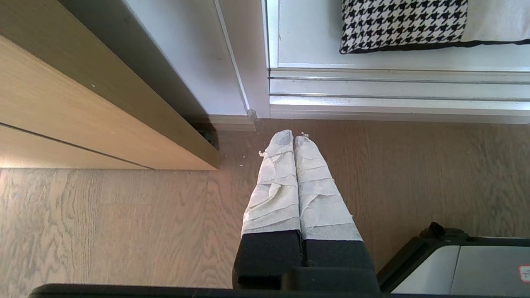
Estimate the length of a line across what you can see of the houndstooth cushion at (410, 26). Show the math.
Actual span ≈ 24.0 cm
Opposite edges: (343, 26), (464, 26)
Span in the image = 464 − 343 = 121 px
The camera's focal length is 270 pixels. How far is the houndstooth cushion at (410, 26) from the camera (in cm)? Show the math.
Depth = focal length × actual span ÷ span in the image = 270 × 24.0 ÷ 121 = 53.6 cm
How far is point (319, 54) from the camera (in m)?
0.647
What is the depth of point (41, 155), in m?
0.493
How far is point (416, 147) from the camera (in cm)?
67.4
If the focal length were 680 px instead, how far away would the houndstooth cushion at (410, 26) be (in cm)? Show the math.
Depth = focal length × actual span ÷ span in the image = 680 × 24.0 ÷ 121 = 134.9 cm
